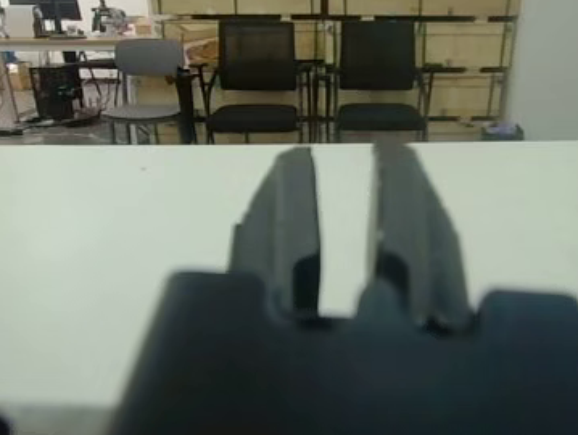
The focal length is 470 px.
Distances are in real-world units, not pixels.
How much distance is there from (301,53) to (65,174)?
222.1 centimetres

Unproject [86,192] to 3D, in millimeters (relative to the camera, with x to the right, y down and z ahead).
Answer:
(-202, -26, 501)

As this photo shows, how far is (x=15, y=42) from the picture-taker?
8.648 ft

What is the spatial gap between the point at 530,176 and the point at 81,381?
17.88 inches

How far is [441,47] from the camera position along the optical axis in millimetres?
2502

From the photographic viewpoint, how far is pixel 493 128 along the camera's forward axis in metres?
2.52

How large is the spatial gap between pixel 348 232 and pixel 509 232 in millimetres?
133

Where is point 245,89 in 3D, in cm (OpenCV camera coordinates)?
(-22.4, -66.6, 247.7)

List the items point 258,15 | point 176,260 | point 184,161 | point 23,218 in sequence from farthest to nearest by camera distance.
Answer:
point 258,15, point 184,161, point 23,218, point 176,260

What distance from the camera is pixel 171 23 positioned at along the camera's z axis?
8.517 feet

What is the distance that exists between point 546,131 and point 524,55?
44.4 cm

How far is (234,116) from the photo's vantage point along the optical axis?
94.10 inches

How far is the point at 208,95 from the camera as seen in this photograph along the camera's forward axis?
2.42 m

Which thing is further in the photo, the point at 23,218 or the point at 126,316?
the point at 23,218

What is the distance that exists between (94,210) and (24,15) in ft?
9.62

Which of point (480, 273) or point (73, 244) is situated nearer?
point (480, 273)

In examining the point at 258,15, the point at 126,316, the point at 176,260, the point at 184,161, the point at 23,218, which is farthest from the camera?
the point at 258,15

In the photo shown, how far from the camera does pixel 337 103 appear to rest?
254.1 cm

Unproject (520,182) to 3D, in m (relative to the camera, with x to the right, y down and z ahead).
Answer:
(0.244, -0.036, 0.476)

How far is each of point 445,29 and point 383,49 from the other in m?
0.39

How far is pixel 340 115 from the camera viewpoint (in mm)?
2454

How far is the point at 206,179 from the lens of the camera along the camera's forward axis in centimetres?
53.1

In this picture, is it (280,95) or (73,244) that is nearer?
(73,244)
